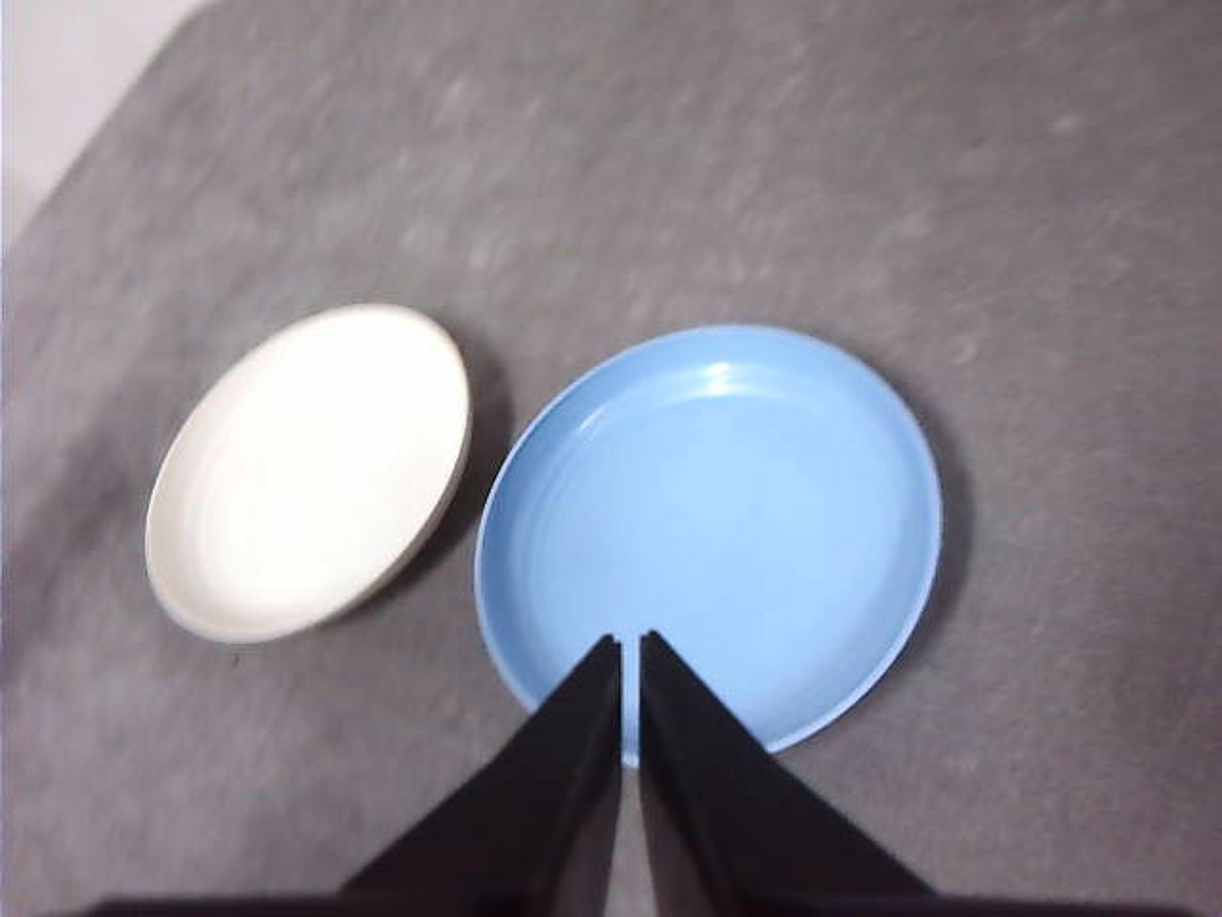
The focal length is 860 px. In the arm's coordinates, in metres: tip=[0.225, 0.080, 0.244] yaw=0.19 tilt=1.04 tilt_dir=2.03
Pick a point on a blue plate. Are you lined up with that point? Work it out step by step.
Blue plate: pixel (722, 491)
Spot straight below the gripper: (890, 896)
Error right in the image ~ -0.044 m
Error up in the image ~ 0.162 m
Image right, in the arm's axes = (cos(yaw), sin(yaw)) = (cos(0.19), sin(0.19)) = (0.982, 0.189)
Image up, in the arm's axes = (-sin(yaw), cos(yaw)) = (-0.189, 0.982)
Move = error right * image right + error up * image up = -0.044 * (0.982, 0.189) + 0.162 * (-0.189, 0.982) = (-0.074, 0.151) m
Target = tip + move = (0.225, 0.080) + (-0.074, 0.151) = (0.151, 0.231) m
Length of the move = sqrt((-0.074)**2 + 0.151**2) = 0.168 m
Lined up (within 0.02 m)? 0.168 >= 0.02, so no
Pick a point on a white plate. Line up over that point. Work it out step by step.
White plate: pixel (312, 469)
Spot straight below the gripper: (890, 896)
Error right in the image ~ -0.276 m
Error up in the image ~ 0.223 m
Image right, in the arm's axes = (cos(yaw), sin(yaw)) = (cos(0.19), sin(0.19)) = (0.982, 0.189)
Image up, in the arm's axes = (-sin(yaw), cos(yaw)) = (-0.189, 0.982)
Move = error right * image right + error up * image up = -0.276 * (0.982, 0.189) + 0.223 * (-0.189, 0.982) = (-0.313, 0.167) m
Target = tip + move = (0.225, 0.080) + (-0.313, 0.167) = (-0.088, 0.247) m
Length of the move = sqrt((-0.313)**2 + 0.167**2) = 0.355 m
Lined up to begin with (within 0.02 m)? 0.355 >= 0.02, so no
